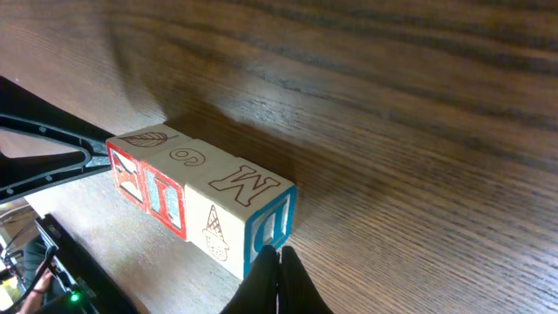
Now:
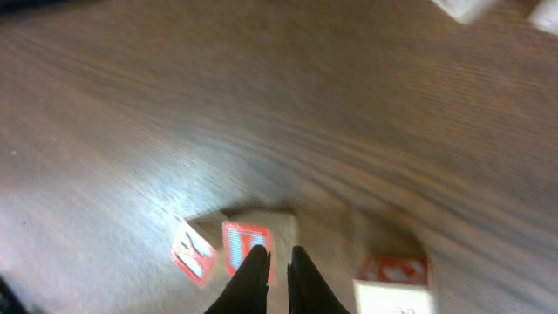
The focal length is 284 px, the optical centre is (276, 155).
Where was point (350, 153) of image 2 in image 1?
out of view
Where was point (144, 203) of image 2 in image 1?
hidden
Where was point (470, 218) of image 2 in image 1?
[313, 22]
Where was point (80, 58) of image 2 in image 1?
out of view
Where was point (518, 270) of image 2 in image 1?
[377, 80]
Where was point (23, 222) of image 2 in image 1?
hidden
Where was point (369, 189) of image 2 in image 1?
[214, 29]
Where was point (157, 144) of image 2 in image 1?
[69, 57]
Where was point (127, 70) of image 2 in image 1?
out of view
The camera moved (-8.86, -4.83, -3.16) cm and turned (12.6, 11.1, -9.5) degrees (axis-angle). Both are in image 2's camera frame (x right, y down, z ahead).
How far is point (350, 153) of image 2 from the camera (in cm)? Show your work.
Match in image 1: out of view, so can't triangulate
Estimated depth ≈ 15.0 cm
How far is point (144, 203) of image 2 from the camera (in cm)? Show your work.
Match in image 1: hidden, so can't triangulate
Estimated depth ≈ 23.4 cm
